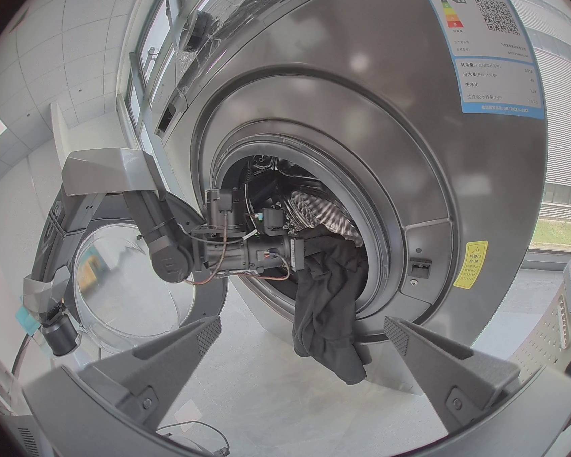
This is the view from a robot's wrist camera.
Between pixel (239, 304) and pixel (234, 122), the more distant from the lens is pixel (239, 304).
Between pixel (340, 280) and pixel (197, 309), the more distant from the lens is pixel (197, 309).
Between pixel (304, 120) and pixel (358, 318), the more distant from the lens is pixel (358, 318).
